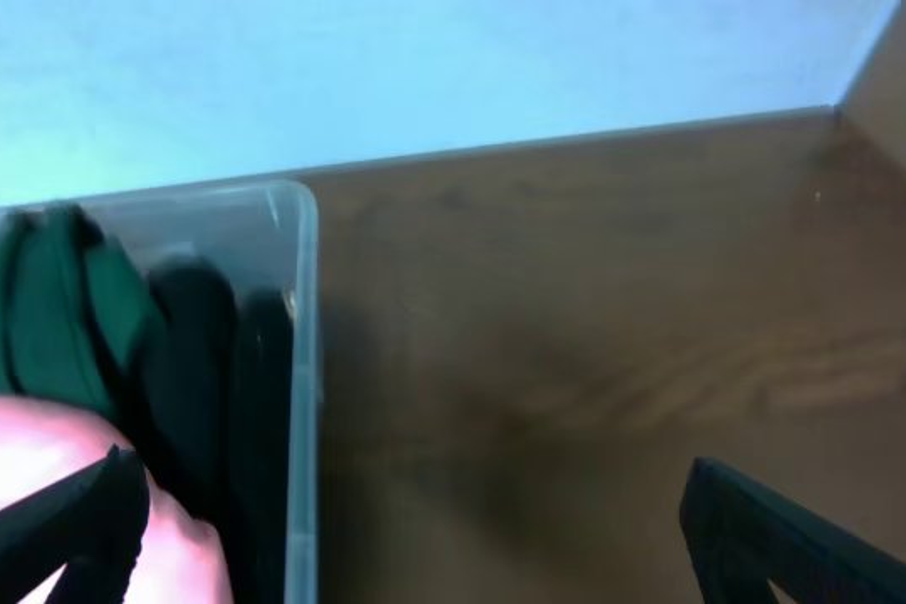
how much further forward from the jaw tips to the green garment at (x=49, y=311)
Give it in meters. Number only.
0.165
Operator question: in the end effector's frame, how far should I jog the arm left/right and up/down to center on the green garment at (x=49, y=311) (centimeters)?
17.9 to the left / 4.4 down
